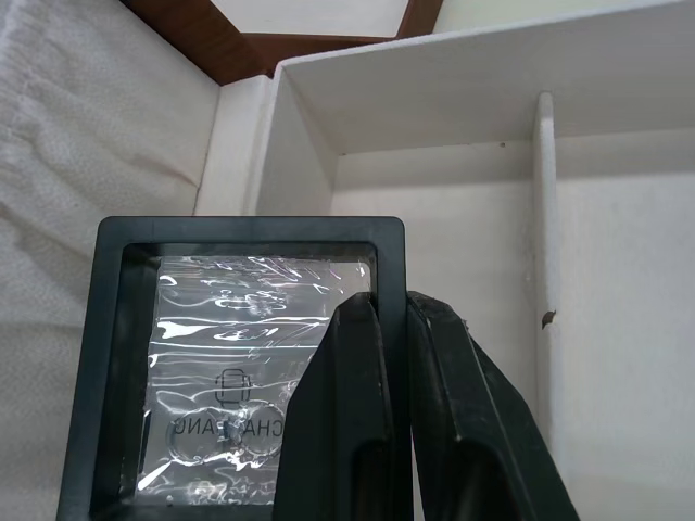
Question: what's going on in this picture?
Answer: a black gripper is holding the edge of a black-framed container with clear, shiny plastic inside, near a white divided box and some pale fabric.

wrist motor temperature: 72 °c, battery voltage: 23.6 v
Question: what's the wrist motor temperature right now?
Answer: the wrist motor is at 72 °c.

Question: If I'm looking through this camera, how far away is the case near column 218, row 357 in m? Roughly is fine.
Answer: approx. 0.10m

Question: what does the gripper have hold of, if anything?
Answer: the edge of a black-framed container

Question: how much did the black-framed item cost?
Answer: the photo doesn't show a price, so i can't tell.

